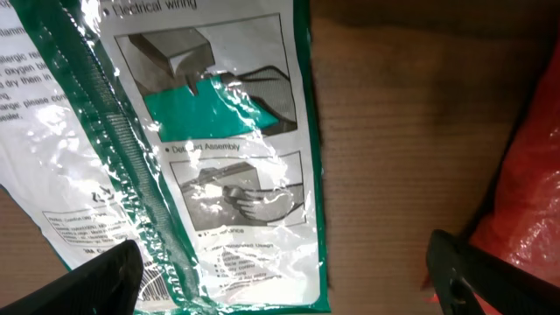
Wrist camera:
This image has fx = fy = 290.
Is the green packet seen at (160, 157) positioned to the left or right of the gripper in this frame? Answer in JSON.
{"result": "left"}
Quick check: fingertips to the green packet seen at (160, 157), along the approach axis, how far, in mm? Answer in JSON.
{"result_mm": 25}
Gripper-frame vertical error to the green packet seen at (160, 157), in mm? Answer in JSON. Use signs: + is down.
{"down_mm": -27}
